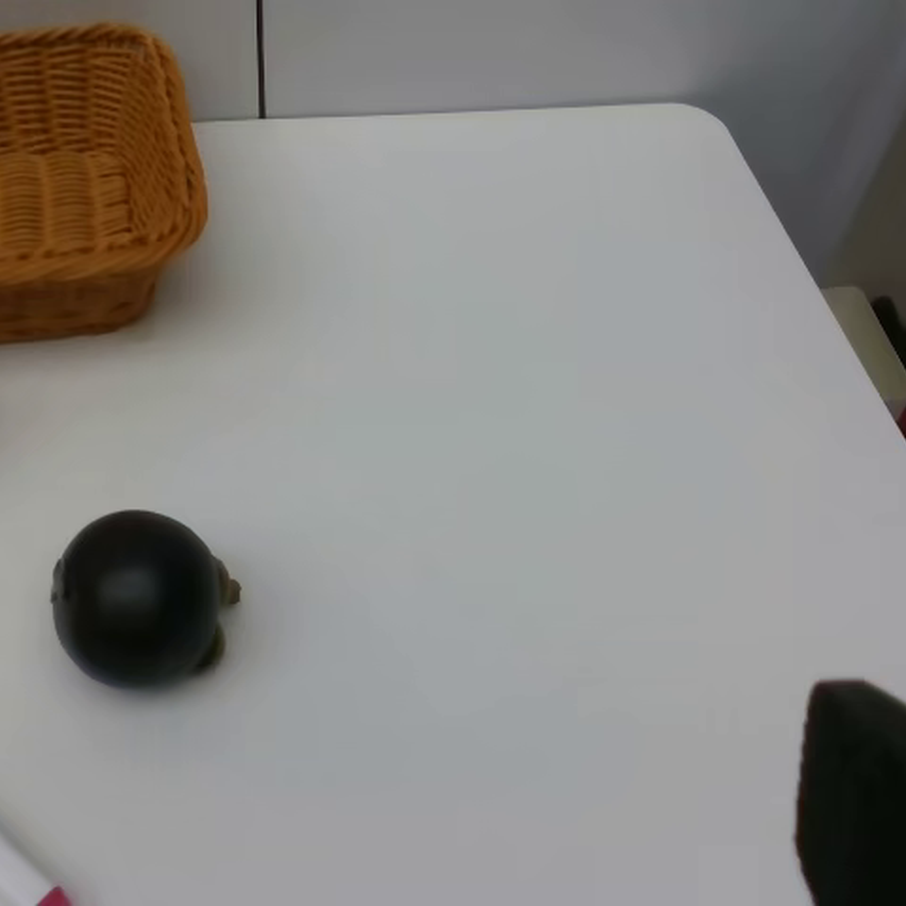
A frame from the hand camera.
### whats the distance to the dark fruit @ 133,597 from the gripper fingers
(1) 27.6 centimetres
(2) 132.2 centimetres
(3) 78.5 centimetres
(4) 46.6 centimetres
(1) 27.6 centimetres

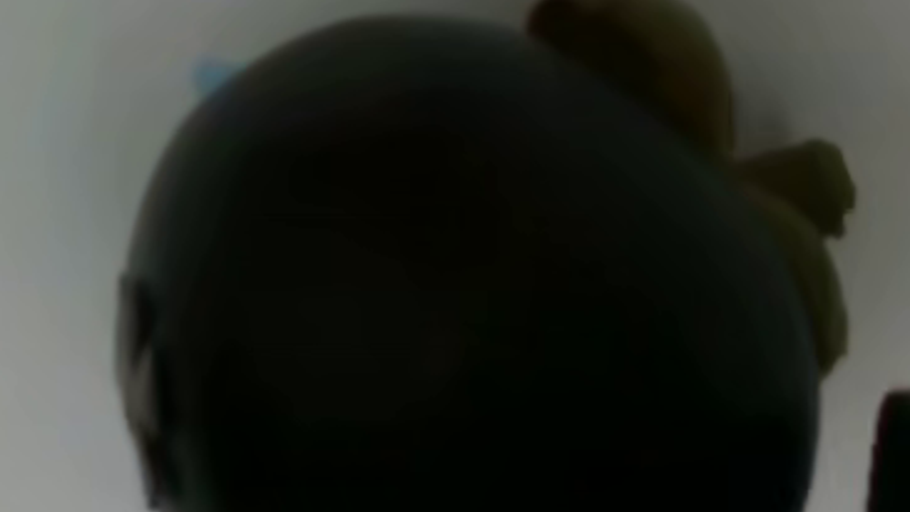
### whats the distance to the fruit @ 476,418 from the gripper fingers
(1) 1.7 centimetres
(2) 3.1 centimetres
(1) 1.7 centimetres

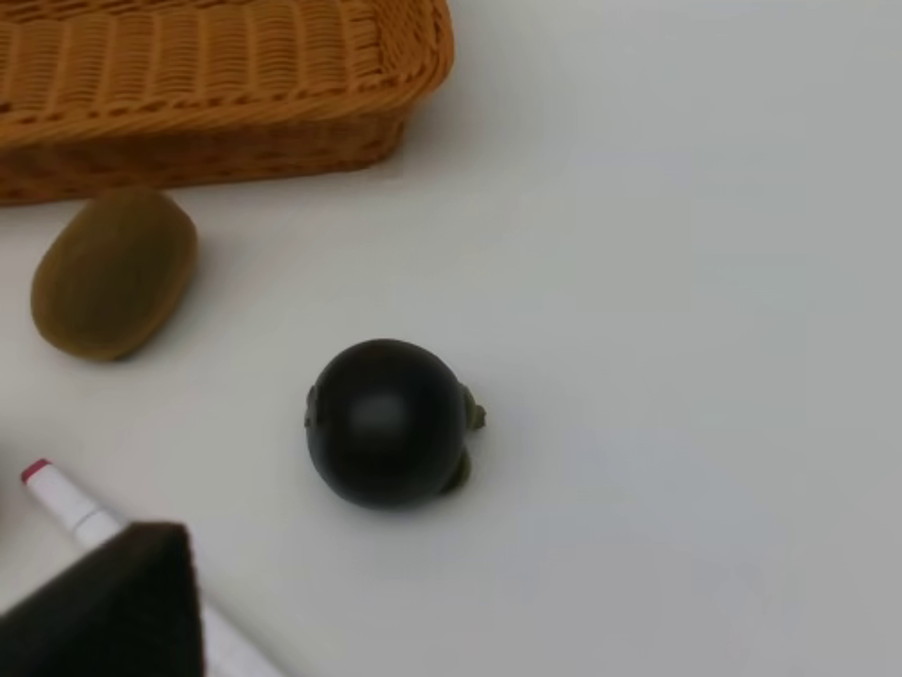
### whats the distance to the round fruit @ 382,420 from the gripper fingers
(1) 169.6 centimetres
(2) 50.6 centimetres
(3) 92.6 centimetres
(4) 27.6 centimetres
(4) 27.6 centimetres

